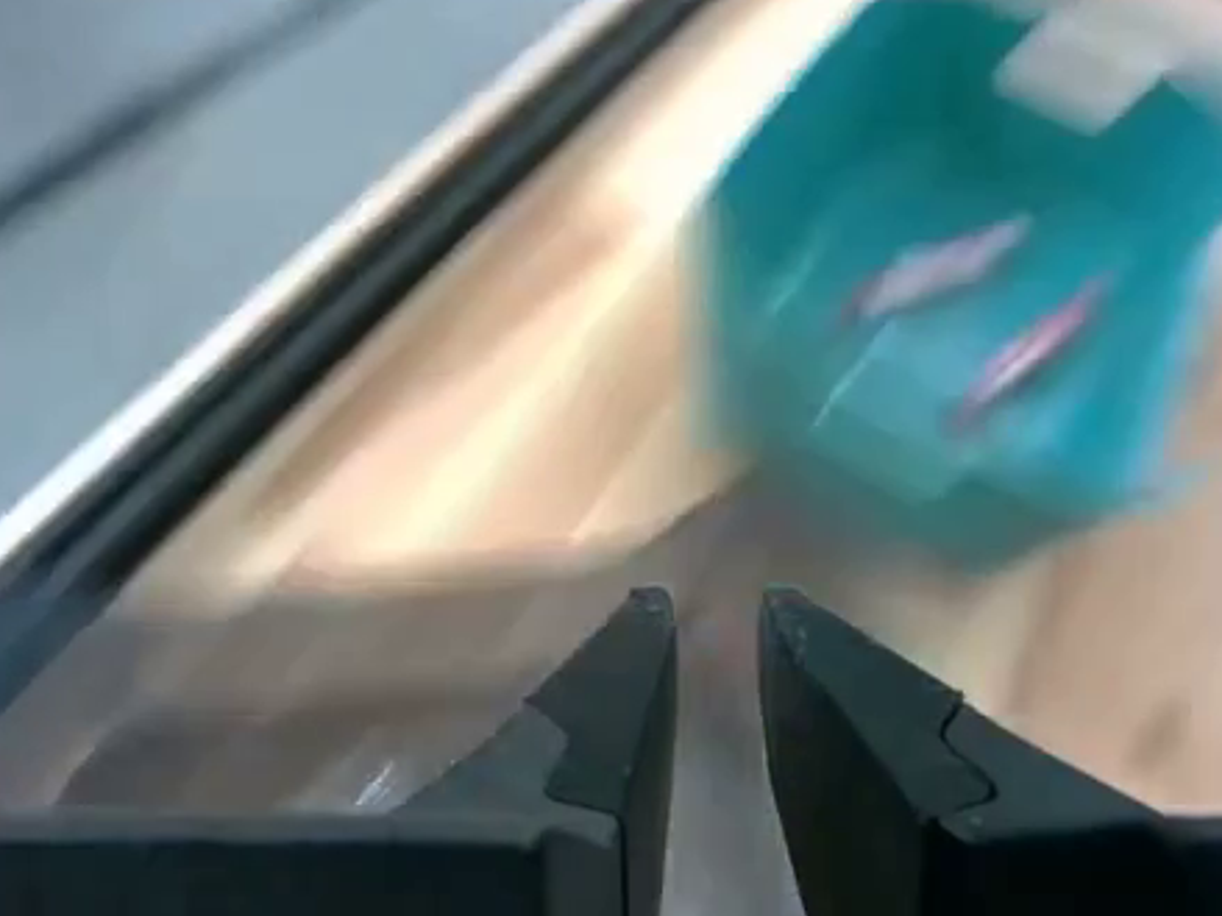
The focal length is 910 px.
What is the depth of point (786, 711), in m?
0.090
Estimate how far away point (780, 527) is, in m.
0.283
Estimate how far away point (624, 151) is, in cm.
35.7
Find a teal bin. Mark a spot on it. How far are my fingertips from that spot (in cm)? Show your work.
Where the fingertips would meet: pixel (720, 625), depth ≈ 11.0 cm
Teal bin: pixel (897, 154), depth ≈ 36.9 cm
Forward = object depth - fingertip depth = 36.9 - 11.0 = 25.9 cm
Right of the fingertips ≈ 9.7 cm
Down from the fingertips ≈ -14.8 cm
Straight-line distance = √(forward² + right² + down²) = √(25.9² + 9.7² + (-14.8)²) = 31.4 cm
